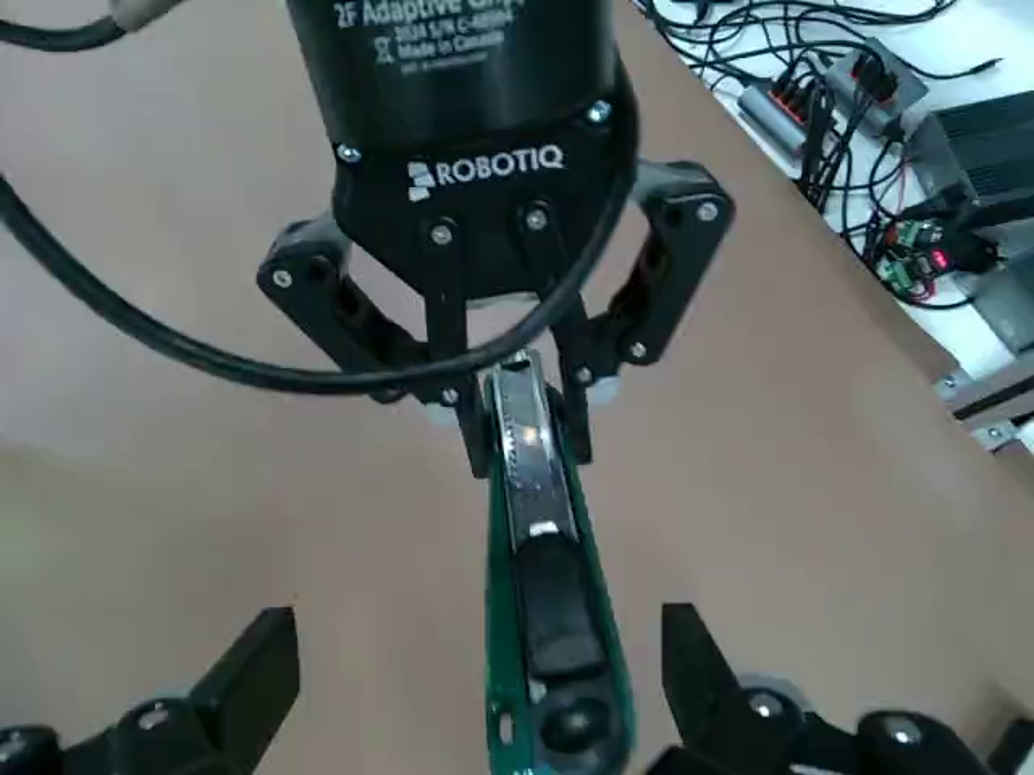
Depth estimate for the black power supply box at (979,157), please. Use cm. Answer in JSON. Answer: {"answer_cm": 63.5}
